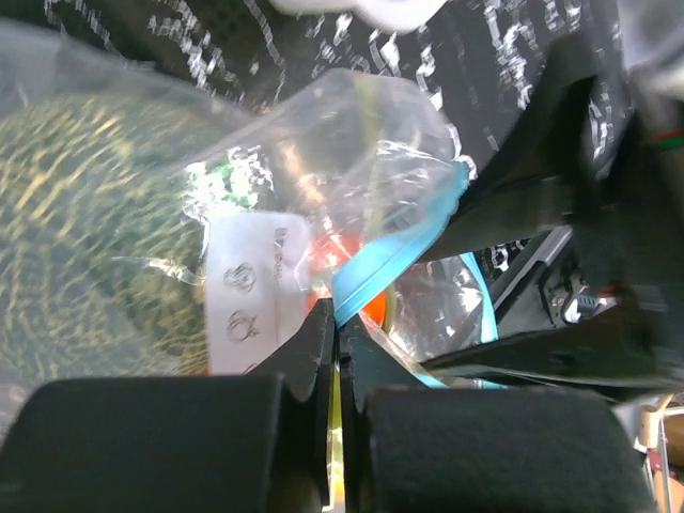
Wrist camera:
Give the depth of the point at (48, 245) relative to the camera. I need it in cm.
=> 20.3 cm from the camera.
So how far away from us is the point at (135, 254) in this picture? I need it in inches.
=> I'd say 8.8 in.
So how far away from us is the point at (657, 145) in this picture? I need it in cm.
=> About 10.7 cm.
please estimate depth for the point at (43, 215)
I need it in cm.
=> Its depth is about 20.1 cm.
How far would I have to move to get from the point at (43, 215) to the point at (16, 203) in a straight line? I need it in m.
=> I'd say 0.012 m.
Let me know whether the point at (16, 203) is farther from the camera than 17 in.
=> no
